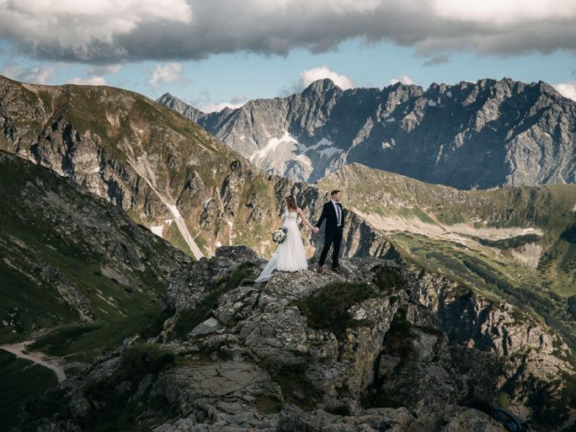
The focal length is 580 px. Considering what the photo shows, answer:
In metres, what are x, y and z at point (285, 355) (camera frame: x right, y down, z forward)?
(-0.18, 8.65, 35.50)

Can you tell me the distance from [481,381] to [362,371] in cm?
2519

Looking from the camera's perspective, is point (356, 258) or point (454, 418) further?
point (356, 258)

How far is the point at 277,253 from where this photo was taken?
45.4 meters

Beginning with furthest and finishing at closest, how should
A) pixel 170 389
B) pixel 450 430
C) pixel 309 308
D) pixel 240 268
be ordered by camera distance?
pixel 240 268 → pixel 309 308 → pixel 170 389 → pixel 450 430

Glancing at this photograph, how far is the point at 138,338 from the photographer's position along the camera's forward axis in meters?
56.7

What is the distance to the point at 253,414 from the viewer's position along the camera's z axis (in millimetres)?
28501

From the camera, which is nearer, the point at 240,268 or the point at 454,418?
the point at 454,418

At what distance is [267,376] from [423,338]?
59.4 feet

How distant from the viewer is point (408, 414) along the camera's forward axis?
24733mm

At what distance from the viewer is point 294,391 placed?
3259 cm

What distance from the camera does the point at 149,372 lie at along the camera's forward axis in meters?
35.2

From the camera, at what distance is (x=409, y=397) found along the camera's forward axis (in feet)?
138

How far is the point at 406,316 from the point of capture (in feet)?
173

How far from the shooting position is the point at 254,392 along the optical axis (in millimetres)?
31158

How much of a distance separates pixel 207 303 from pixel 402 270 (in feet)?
68.9

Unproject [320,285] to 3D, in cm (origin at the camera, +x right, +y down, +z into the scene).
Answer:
(247, 528, 4375)

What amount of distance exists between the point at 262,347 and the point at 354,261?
21586mm

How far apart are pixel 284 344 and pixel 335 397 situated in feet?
16.4

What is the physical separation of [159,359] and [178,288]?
1133 inches

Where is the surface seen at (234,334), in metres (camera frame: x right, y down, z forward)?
(-3.55, 7.91, 38.23)

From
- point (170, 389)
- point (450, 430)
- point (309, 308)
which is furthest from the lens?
point (309, 308)
